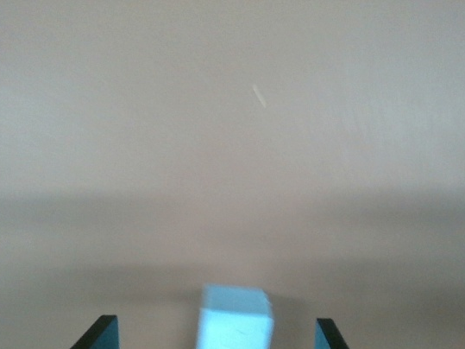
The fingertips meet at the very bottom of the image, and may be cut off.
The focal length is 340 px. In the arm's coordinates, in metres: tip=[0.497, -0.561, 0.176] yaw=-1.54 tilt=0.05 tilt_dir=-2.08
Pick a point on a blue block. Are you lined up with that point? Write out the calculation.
Blue block: at (234, 332)
Spot straight below the gripper: (220, 256)
Gap right in the image ≈ 0.010 m
Gap up in the image ≈ -0.038 m
Image right, in the arm's axes = (cos(yaw), sin(yaw)) = (cos(-1.54), sin(-1.54)) = (0.031, -1.000)
Image up, in the arm's axes = (-sin(yaw), cos(yaw)) = (1.000, 0.031)
Move = gap right * image right + gap up * image up = 0.010 * (0.031, -1.000) + (-0.038) * (1.000, 0.031) = (-0.038, -0.011) m
New position = tip + move = (0.497, -0.561) + (-0.038, -0.011) = (0.459, -0.572) m
Distance to move = sqrt((-0.038)^2 + (-0.011)^2) = 0.040 m
Lined up (within 0.02 m)? 0.040 >= 0.02, so no
